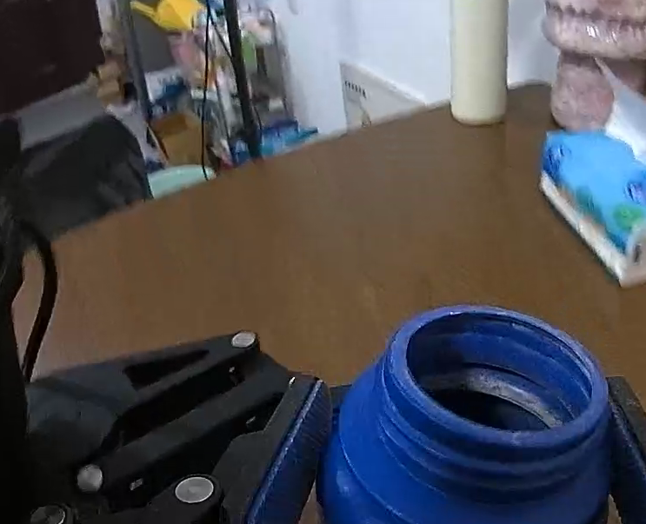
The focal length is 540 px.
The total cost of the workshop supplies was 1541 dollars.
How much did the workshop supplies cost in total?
The workshop supplies cost 1541 dollars in total.

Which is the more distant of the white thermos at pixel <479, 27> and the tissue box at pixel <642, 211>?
white thermos

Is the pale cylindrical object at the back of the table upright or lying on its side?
Upright

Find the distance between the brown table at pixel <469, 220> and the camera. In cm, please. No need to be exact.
41

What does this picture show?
A black gripper holds a blue open-mouthed container near a brown table, with a pale cylinder, a pink object and a blue tissue pack on the table and a cluttered area behind it.

